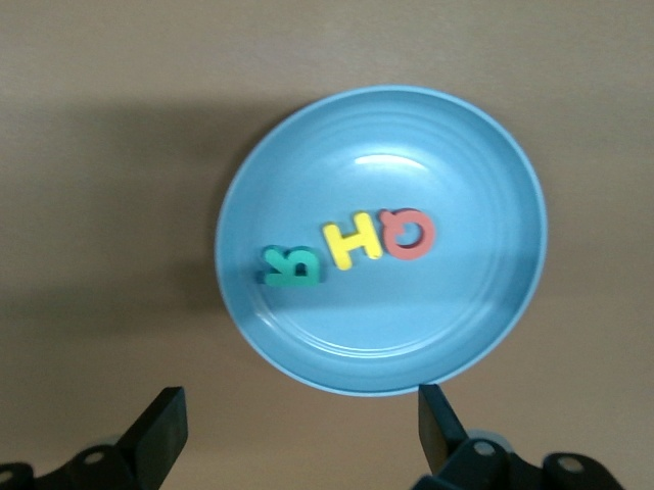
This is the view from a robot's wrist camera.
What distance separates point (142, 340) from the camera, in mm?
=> approximately 272 millimeters
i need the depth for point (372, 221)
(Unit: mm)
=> approximately 249 millimeters
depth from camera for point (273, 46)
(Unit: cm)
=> approximately 21.7 centimeters
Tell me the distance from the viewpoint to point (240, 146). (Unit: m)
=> approximately 0.234 meters
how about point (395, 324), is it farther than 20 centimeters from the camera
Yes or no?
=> yes
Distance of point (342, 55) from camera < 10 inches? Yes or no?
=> yes
